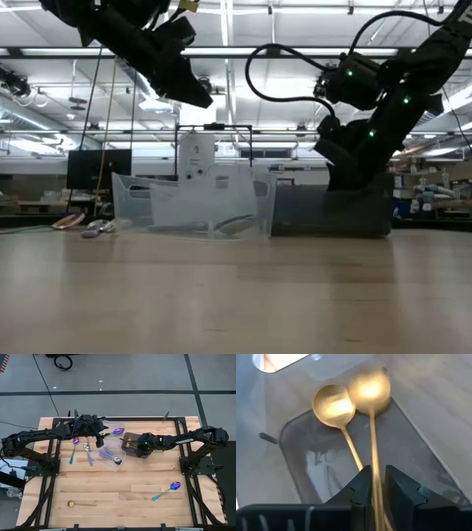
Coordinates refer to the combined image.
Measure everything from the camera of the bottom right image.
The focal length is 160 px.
i need the depth for the gold spoon at x=370, y=390
Report lengths in cm.
15 cm
What distance separates the dark bin at x=425, y=447 from the camera (cm)?
14 cm
camera to the point at x=454, y=460 distance pls
Report lengths in cm.
13 cm
